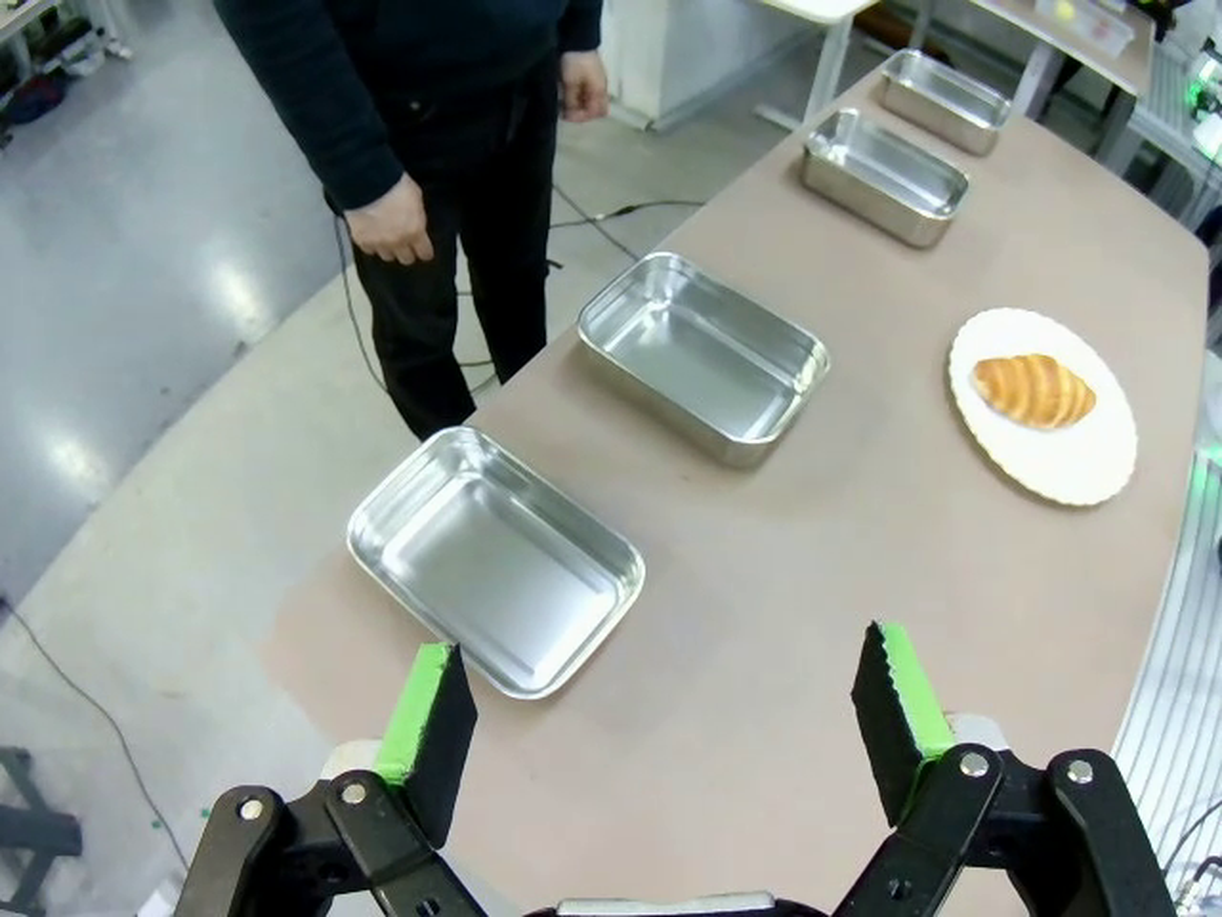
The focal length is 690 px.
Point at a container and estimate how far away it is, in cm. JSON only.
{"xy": [485, 553], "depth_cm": 50.4}
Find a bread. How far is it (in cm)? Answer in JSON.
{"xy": [1033, 390], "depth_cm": 55.3}
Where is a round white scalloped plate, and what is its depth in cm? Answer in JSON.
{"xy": [1075, 467], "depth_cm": 54.4}
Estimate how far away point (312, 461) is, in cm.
155.7
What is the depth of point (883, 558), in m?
0.51
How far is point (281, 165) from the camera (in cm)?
206.9
